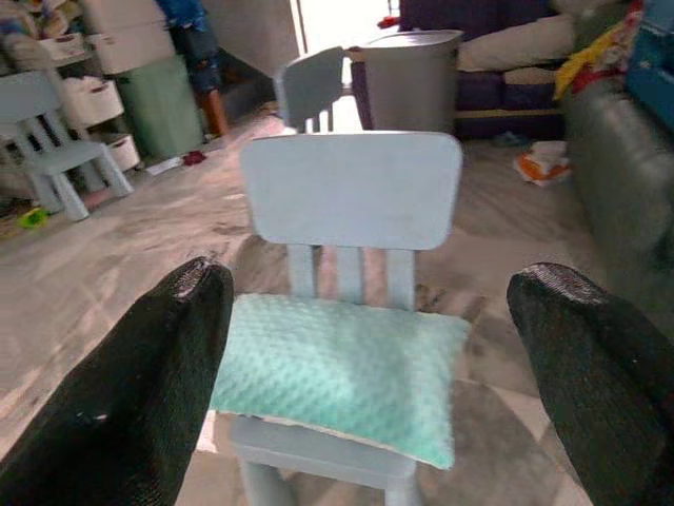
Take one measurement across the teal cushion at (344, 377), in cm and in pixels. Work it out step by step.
Physical size: about 20.9 cm
Opposite edges: (331, 433), (362, 306)
Size in the image = sqrt((362 - 331)^2 + (433 - 306)^2) = 131 px
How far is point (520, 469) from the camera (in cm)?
83.9
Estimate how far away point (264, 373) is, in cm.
64.6
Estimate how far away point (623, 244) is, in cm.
99.5
